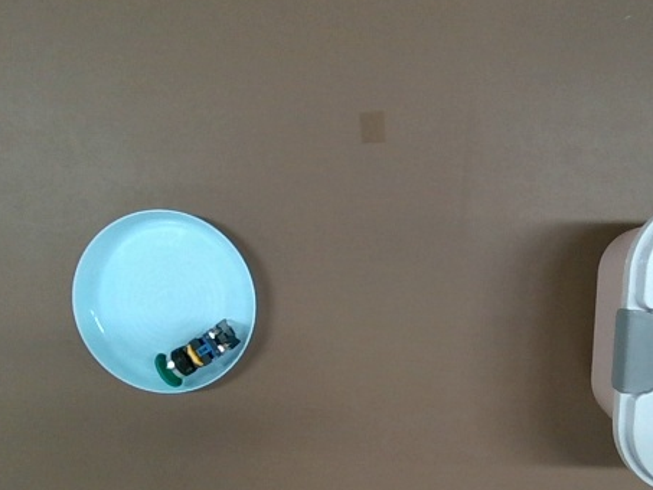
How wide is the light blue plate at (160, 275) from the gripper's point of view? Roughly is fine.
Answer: 19 cm.
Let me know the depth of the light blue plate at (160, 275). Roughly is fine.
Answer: 57 cm.
